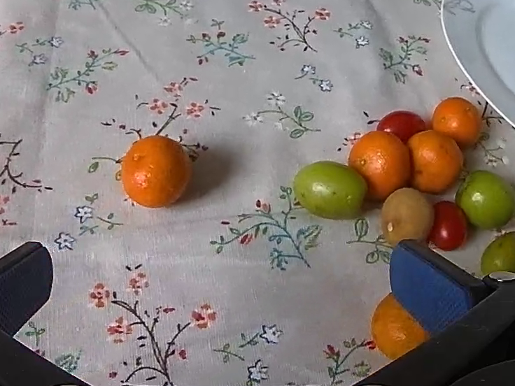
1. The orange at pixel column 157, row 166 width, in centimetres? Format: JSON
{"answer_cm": 3.2}
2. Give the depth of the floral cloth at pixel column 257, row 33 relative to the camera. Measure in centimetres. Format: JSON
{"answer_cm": 33.3}
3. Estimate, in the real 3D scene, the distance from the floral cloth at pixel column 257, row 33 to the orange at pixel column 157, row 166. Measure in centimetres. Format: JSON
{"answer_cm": 13.6}
